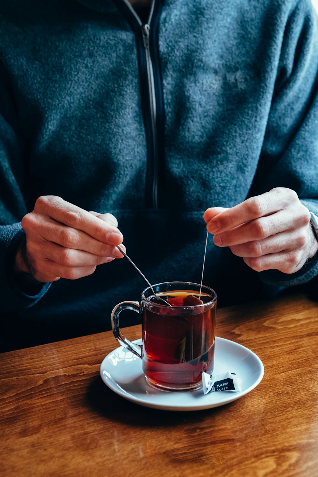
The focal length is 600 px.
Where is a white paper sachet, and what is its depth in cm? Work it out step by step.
Pixel: (220, 382)
Endpoints: (202, 382), (241, 382)
Span in pixels = 241 - 202 = 39 px
True span ~ 3.4 cm
Distance from the camera = focal length * true span / span in pixels = 600 * 3.4 / 39 = 52.3 cm
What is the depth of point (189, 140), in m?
0.813
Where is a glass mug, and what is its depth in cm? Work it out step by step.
Pixel: (173, 335)
Endpoints: (170, 282), (176, 390)
Span in pixels = sqrt((176 - 170)**2 + (390 - 282)**2) = 108 px
True span ~ 9.4 cm
Distance from the camera = focal length * true span / span in pixels = 600 * 9.4 / 108 = 52.2 cm
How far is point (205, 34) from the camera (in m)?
0.816
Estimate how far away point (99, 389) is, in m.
0.548
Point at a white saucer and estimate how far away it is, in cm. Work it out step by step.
Pixel: (147, 396)
Endpoints: (104, 382), (263, 373)
Span in pixels = sqrt((263 - 104)**2 + (382 - 373)**2) = 159 px
True span ~ 14.4 cm
Distance from the camera = focal length * true span / span in pixels = 600 * 14.4 / 159 = 54.3 cm
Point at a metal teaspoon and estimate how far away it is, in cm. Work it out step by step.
Pixel: (144, 278)
Endpoints: (117, 245), (169, 306)
Span in pixels = sqrt((169 - 117)**2 + (306 - 245)**2) = 80 px
True span ~ 7.3 cm
Distance from the camera = focal length * true span / span in pixels = 600 * 7.3 / 80 = 54.8 cm
